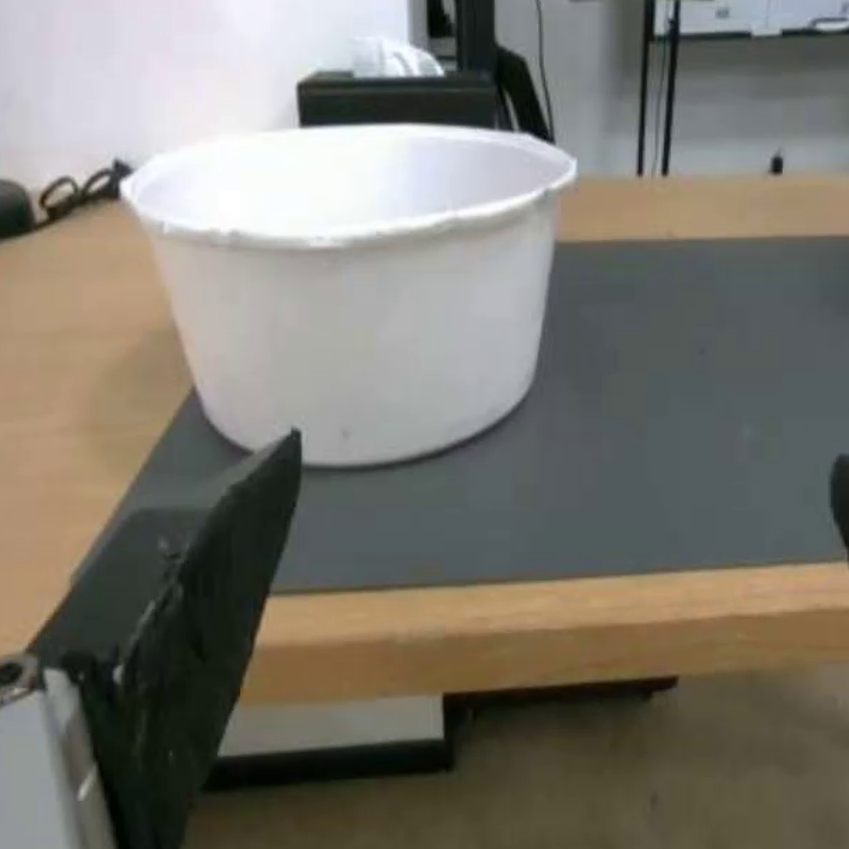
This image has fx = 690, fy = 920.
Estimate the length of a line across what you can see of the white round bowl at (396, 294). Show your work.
Actual size ≈ 18.3 cm
Edges: (168, 301), (547, 291)
Apparent size = √((547 - 168)² + (301 - 291)²) = 379 px
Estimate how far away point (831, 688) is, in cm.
138.4
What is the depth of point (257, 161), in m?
0.44
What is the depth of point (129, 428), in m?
0.38
